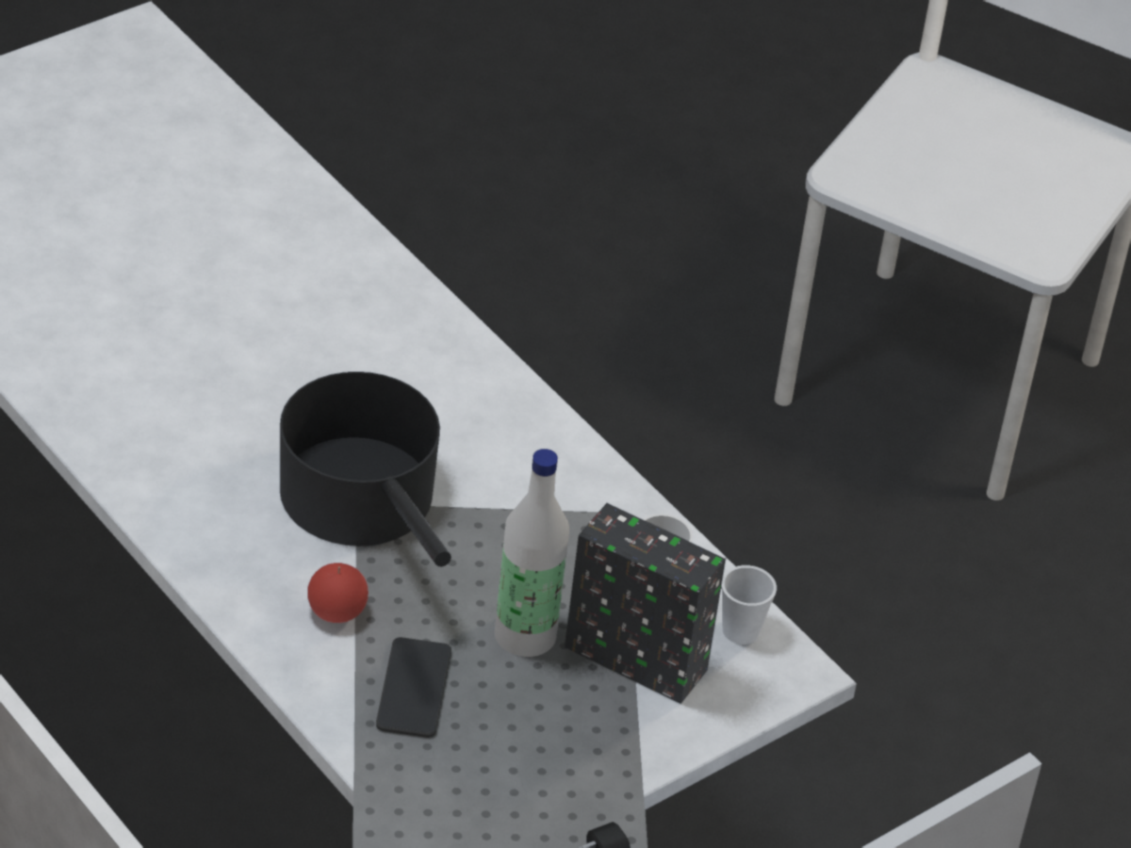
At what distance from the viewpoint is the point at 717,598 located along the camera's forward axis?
163.45 inches

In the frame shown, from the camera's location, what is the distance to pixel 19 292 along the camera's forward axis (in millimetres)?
4636

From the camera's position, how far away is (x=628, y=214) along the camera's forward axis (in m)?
5.952

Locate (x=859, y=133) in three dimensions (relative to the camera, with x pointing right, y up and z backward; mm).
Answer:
(456, 451, -5423)

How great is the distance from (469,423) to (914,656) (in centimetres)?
104.0

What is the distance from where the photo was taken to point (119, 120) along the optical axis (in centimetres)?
491.4

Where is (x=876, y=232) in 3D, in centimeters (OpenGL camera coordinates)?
(53.1, 32.8, -597.3)

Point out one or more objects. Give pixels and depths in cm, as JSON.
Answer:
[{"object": "cup", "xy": [745, 602], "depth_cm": 429.9}, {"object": "phone", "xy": [414, 687], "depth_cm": 417.5}]

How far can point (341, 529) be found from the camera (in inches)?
170.40

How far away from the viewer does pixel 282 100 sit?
6.096 metres

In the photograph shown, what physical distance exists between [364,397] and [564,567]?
42.3cm

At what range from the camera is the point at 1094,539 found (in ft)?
17.960

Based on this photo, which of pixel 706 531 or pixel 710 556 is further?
pixel 706 531

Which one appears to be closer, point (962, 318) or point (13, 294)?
point (13, 294)

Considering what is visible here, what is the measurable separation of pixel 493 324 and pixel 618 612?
5.295 feet

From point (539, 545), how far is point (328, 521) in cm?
34.1

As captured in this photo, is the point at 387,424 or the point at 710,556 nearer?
the point at 710,556

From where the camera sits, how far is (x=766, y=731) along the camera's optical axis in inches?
164.80
